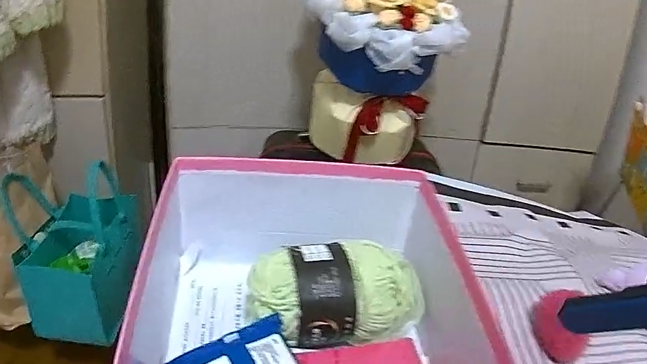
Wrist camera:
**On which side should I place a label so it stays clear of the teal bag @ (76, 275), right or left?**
right

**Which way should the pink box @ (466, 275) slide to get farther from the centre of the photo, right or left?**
right

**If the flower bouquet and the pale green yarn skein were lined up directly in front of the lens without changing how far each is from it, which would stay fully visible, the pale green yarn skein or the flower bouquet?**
the pale green yarn skein

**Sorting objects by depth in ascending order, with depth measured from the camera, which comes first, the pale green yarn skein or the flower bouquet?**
the pale green yarn skein

